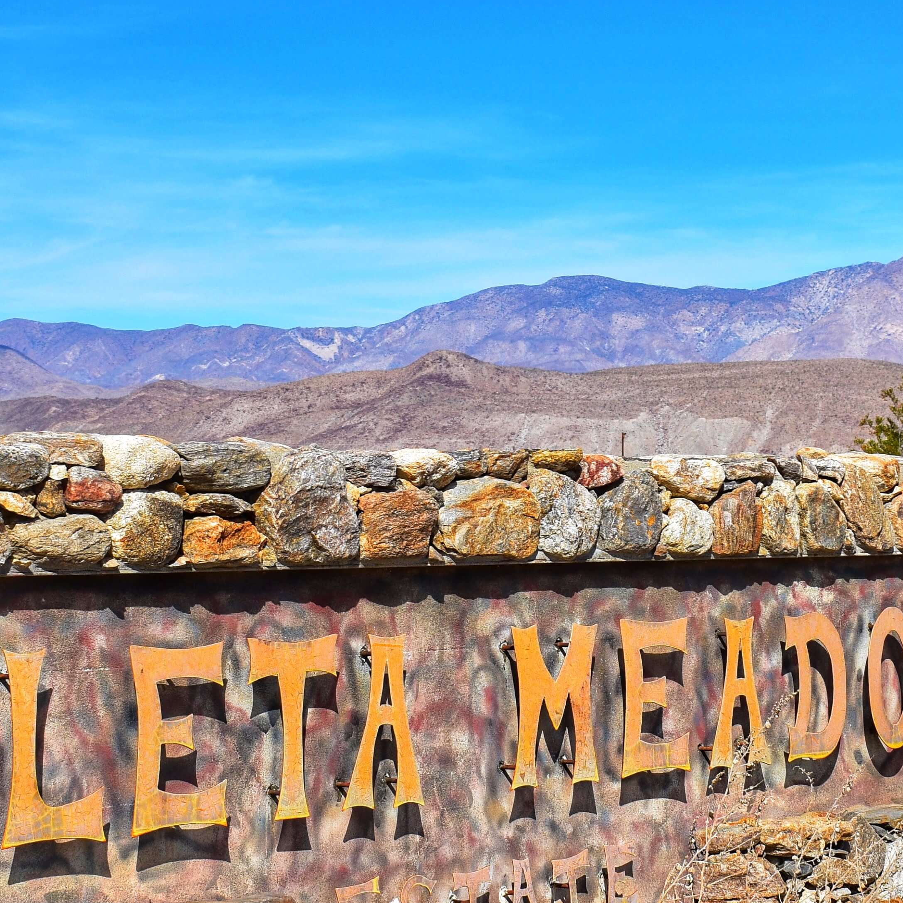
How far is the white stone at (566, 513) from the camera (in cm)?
586.7
